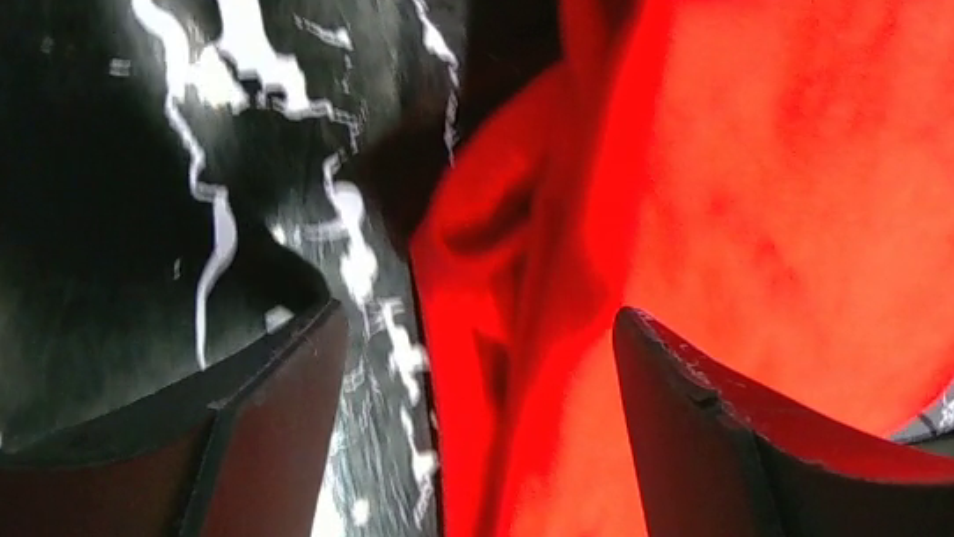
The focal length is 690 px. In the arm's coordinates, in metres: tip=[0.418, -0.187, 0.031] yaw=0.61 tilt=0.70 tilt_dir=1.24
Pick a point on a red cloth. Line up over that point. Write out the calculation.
Red cloth: pixel (780, 150)
Going straight down, the gripper lands at: (454, 303)
Gap right in the picture ≈ 0.099 m
Gap up in the picture ≈ 0.021 m
Picture right, in the arm's axes = (cos(yaw), sin(yaw)) = (cos(0.61), sin(0.61)) = (0.820, 0.573)
Picture up, in the arm's axes = (-sin(yaw), cos(yaw)) = (-0.573, 0.820)
Move = gap right × picture right + gap up × picture up = 0.099 × (0.820, 0.573) + 0.021 × (-0.573, 0.820) = (0.069, 0.074) m
Target = tip + move = (0.418, -0.187) + (0.069, 0.074) = (0.487, -0.113) m
Length of the move = √(0.069² + 0.074²) = 0.101 m
Lined up already (within 0.02 m)? 0.101 ≥ 0.02, so no
